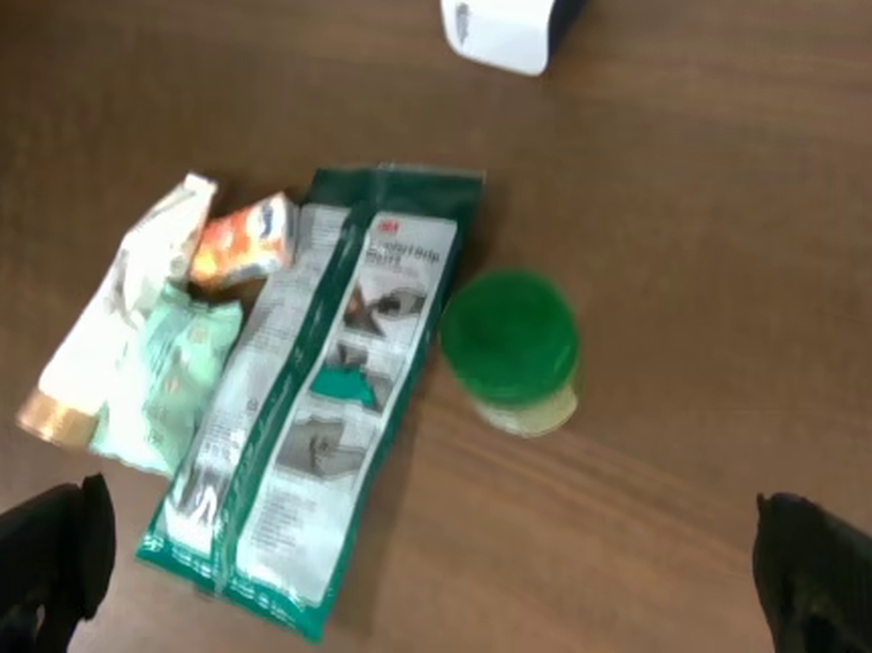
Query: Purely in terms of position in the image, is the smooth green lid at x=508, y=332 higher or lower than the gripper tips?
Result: The smooth green lid at x=508, y=332 is higher in the image.
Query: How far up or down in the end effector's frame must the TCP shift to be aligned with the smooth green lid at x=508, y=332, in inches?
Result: For the arm to point straight at the smooth green lid at x=508, y=332, its up/down shift in the end effector's frame is 3.1 in down.
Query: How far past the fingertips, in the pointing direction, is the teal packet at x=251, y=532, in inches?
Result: 8.3 in.
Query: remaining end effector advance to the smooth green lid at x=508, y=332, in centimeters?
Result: Around 20.6 cm forward.
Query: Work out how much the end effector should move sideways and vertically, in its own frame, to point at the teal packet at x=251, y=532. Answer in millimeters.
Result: In the tool frame, pointing the fingers straight at the teal packet at x=251, y=532 calls for a shift of 97 mm left and 213 mm down.
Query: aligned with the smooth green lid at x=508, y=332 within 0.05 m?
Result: No
